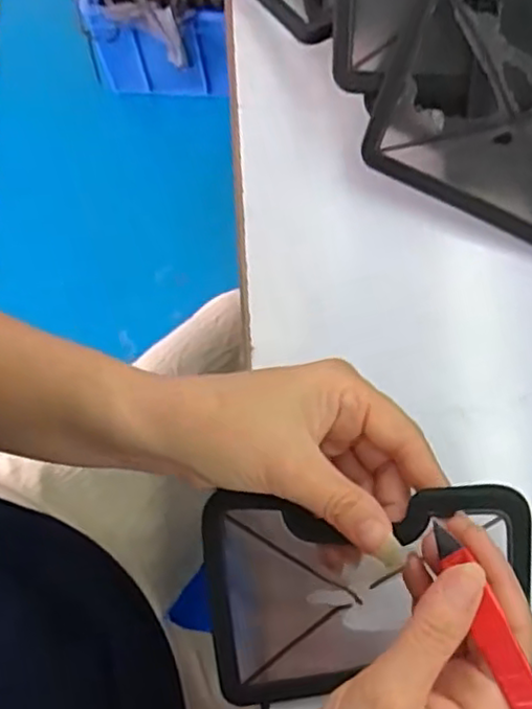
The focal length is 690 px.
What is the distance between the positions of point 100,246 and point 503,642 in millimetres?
1263

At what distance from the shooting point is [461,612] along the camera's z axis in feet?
0.706

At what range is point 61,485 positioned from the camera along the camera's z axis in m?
0.539

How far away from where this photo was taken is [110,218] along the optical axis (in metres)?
1.413

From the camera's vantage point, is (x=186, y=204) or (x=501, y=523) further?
(x=186, y=204)

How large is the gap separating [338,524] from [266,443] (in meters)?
0.043

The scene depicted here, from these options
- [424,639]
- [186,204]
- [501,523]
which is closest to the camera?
[424,639]

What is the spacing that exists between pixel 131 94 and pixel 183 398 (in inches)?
52.83

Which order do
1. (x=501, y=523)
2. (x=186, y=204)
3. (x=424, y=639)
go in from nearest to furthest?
(x=424, y=639) < (x=501, y=523) < (x=186, y=204)

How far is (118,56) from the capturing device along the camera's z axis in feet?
4.819

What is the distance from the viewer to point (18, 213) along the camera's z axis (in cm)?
144.3

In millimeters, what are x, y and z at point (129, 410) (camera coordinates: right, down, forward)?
(-53, 26, 290)

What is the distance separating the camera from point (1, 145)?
1.543 meters

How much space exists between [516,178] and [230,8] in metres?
0.221

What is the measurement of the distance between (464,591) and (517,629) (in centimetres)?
2.5

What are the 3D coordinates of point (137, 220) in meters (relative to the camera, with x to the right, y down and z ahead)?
(-0.218, -0.222, 1.392)

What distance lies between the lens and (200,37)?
1.432m

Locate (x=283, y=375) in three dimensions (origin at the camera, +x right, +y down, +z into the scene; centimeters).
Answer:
(0.9, 1.1, 28.7)

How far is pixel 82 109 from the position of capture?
1504 mm

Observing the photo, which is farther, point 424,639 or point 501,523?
point 501,523

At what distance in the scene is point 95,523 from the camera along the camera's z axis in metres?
0.533

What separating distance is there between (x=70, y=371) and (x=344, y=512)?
0.130 metres
